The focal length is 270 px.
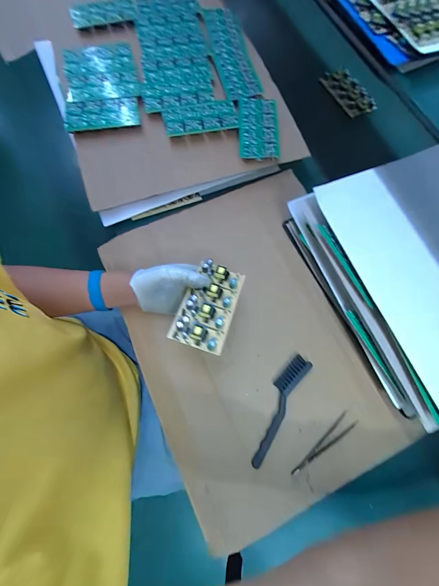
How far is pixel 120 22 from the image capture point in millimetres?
597

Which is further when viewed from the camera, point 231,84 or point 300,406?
point 231,84

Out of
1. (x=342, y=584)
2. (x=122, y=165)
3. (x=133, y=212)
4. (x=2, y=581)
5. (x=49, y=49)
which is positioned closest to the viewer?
(x=2, y=581)

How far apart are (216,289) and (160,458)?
0.36 meters

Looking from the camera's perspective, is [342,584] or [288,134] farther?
[288,134]

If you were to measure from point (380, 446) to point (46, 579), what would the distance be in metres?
0.42

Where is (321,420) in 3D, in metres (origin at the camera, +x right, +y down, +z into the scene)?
(0.155, 0.194, 0.408)

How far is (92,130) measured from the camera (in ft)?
1.67

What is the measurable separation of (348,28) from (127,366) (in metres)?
1.12

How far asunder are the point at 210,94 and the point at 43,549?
2.247 ft

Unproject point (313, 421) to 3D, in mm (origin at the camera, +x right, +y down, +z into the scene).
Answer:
(143, 195, 407)

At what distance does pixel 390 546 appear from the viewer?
10.39 inches

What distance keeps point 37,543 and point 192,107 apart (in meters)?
0.64

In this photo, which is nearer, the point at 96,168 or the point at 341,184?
the point at 341,184

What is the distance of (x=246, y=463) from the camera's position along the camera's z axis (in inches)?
15.22

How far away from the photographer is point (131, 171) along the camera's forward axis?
1.819ft

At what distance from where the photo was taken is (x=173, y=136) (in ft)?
1.64

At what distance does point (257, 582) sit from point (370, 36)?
1.16 metres

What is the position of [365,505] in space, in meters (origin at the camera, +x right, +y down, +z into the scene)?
(0.211, 0.307, 0.386)

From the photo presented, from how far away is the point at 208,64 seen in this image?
1.854 feet

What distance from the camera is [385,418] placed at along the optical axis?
1.328 feet

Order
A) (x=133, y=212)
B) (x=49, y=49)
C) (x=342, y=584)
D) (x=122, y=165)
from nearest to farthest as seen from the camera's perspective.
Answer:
(x=342, y=584)
(x=133, y=212)
(x=122, y=165)
(x=49, y=49)

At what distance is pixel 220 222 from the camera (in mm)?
532
